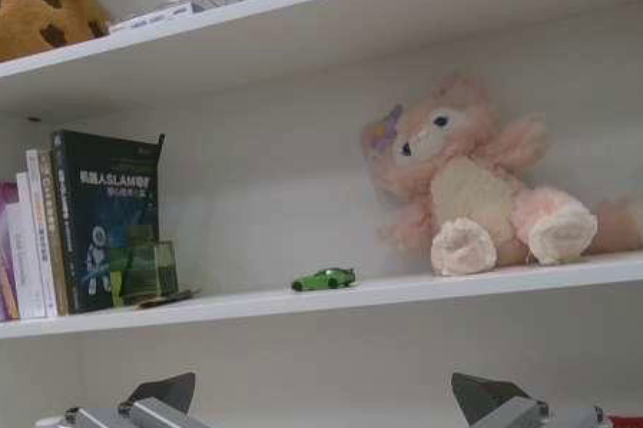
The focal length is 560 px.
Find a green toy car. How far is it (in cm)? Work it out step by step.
Position in the image: (322, 279)
Edge pixels: (292, 282), (356, 276)
Span in pixels = √((356 − 292)² + (282 − 276)²) = 64 px
Real span ≈ 8.0 cm
Depth = focal length × real span / span in pixels = 560 × 8.0 / 64 = 70.0 cm
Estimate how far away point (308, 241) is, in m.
0.88
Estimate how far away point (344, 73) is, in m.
0.85
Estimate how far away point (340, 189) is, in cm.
86.2
